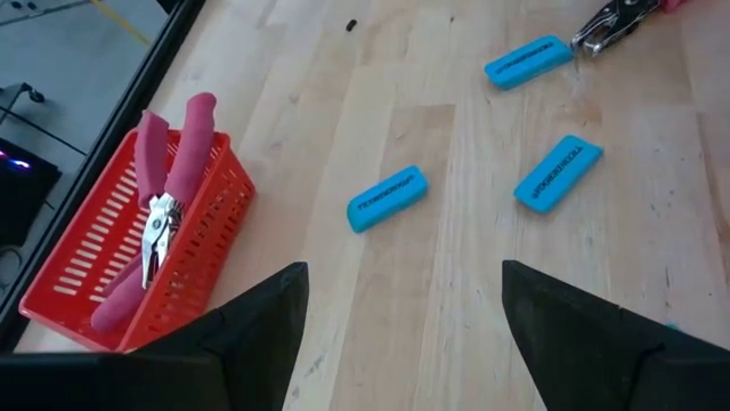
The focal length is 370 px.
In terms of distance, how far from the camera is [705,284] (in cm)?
17.3

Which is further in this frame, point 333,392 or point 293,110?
point 293,110

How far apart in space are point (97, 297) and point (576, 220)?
332mm

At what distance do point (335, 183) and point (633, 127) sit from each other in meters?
0.192

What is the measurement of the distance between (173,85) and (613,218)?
0.435 metres

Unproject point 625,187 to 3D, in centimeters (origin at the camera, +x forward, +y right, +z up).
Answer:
(20.4, 14.3, 1.2)

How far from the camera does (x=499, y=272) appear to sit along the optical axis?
20.7 centimetres

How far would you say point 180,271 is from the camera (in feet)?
0.766

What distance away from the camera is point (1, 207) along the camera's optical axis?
1.817 meters

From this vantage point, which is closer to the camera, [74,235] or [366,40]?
[74,235]

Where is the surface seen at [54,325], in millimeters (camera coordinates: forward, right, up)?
(224, -193, -71)

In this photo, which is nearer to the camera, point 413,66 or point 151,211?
point 151,211

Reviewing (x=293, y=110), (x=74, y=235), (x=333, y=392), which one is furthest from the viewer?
(x=293, y=110)

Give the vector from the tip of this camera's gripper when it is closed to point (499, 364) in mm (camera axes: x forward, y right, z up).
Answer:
(78, 57, -60)

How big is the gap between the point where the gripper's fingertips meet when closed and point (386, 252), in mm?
126

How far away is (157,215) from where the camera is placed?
0.771ft

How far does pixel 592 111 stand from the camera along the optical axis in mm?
230

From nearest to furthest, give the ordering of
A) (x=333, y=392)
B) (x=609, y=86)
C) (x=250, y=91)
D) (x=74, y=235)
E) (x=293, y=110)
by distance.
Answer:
(x=333, y=392) < (x=609, y=86) < (x=74, y=235) < (x=293, y=110) < (x=250, y=91)

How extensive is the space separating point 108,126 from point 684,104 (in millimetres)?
493

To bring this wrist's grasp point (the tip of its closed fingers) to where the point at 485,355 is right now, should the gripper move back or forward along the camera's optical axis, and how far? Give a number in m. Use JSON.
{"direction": "forward", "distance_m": 0.082}

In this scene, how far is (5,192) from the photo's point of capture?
1827 millimetres

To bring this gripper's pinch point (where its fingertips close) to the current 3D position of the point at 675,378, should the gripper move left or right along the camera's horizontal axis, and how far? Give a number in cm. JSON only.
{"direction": "right", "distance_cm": 3.4}

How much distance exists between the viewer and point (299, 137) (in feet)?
1.010

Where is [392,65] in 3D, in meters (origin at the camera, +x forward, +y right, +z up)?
(0.308, 0.021, 0.120)

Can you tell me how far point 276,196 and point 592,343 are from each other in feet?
0.818

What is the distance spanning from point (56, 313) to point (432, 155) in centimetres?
27.5

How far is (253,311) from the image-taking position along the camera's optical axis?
0.074 metres
